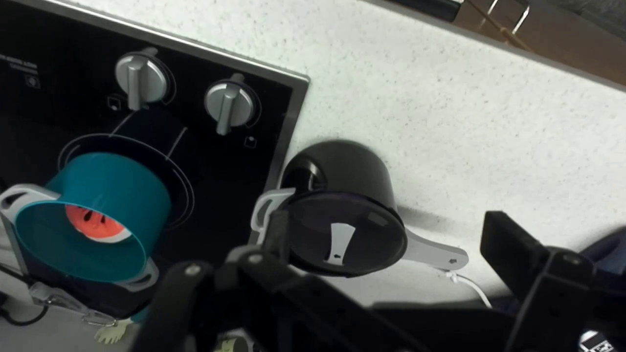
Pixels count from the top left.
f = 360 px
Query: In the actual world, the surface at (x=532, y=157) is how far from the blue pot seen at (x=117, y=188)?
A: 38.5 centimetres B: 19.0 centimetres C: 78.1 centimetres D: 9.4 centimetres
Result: A
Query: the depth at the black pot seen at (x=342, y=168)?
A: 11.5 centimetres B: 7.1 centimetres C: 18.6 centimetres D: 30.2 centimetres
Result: D
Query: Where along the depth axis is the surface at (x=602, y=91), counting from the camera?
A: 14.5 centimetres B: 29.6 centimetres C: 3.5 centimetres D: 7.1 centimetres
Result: B
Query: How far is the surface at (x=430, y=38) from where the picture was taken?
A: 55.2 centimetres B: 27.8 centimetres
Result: B
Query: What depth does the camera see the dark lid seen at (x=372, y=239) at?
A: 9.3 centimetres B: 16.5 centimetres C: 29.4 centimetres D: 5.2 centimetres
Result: C
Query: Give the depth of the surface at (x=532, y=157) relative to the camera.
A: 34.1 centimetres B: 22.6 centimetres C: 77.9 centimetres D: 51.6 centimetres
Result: A
